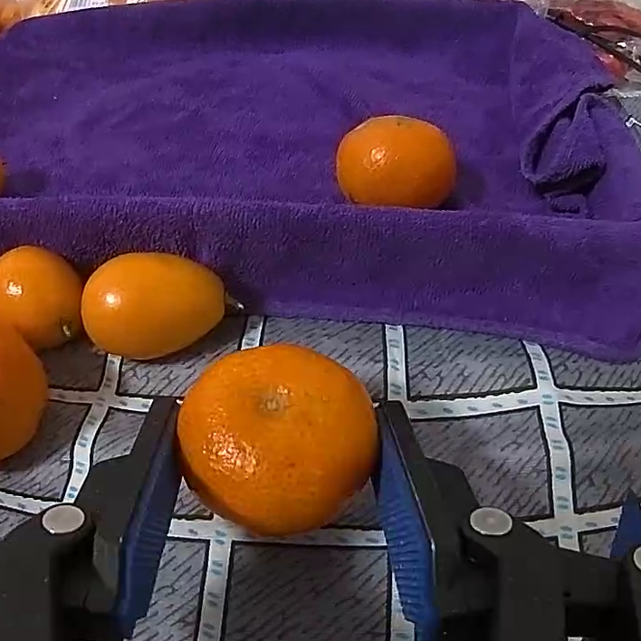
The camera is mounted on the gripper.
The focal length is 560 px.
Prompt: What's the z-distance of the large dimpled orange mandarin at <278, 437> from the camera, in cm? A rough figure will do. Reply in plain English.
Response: Roughly 10 centimeters from the viewpoint.

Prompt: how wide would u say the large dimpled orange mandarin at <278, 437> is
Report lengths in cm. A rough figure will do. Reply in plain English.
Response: About 4 centimeters.

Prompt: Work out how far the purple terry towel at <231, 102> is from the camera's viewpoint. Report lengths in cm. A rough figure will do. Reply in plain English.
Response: Maybe 27 centimeters.

